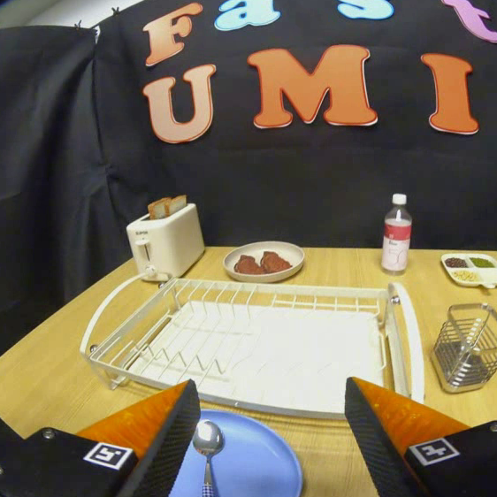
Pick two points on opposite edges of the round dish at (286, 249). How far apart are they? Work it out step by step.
True size ≈ 19.1 cm
Edges: (223, 261), (303, 261)
Size in pixels = 303 − 223 = 80 px
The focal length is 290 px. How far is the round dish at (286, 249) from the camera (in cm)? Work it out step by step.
Depth = focal length × true size / size in pixels = 290 × 19.1 / 80 = 69.2 cm
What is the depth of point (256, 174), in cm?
78.6
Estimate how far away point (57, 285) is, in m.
0.773
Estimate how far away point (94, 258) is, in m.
0.866
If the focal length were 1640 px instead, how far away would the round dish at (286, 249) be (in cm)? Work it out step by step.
Depth = focal length × true size / size in pixels = 1640 × 19.1 / 80 = 391.6 cm
